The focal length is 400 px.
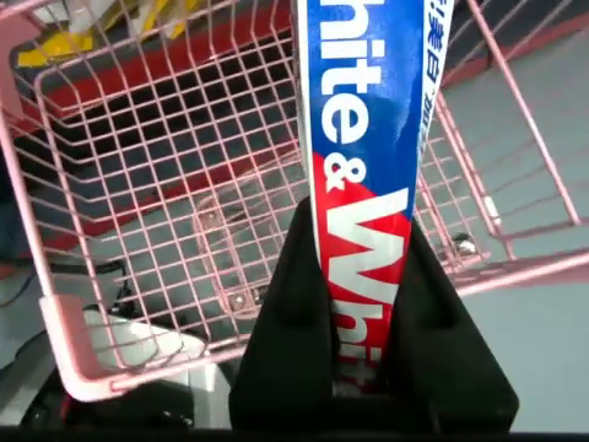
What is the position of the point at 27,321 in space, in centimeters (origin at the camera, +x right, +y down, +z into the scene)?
(-63.9, 24.1, 99.3)

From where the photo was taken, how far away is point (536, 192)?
41.98 inches

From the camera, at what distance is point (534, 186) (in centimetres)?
106.9

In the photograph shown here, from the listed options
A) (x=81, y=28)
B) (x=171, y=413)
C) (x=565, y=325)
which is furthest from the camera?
(x=565, y=325)

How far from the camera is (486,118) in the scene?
1065 mm

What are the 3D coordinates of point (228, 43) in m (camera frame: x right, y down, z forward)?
(-0.092, -0.252, 0.574)

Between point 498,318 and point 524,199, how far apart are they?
1.101ft

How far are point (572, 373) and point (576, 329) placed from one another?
112mm

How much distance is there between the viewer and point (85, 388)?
0.881ft

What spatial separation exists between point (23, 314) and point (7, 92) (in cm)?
86.3

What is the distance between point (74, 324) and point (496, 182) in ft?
3.521

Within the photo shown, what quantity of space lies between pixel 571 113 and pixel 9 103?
1.312 meters

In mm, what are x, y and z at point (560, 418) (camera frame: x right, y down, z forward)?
(674, 500, 972)

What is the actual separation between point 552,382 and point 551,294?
0.223m

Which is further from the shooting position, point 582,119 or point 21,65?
point 582,119

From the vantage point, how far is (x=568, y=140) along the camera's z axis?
1.107 m

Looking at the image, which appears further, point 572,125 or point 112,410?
point 572,125

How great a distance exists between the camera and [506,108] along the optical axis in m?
1.068

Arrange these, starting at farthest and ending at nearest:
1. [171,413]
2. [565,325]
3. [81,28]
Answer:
[565,325] > [171,413] > [81,28]

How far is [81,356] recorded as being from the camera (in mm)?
280

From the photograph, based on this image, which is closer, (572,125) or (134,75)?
(134,75)

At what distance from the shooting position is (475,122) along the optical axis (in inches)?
41.89

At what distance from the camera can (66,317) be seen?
284 millimetres
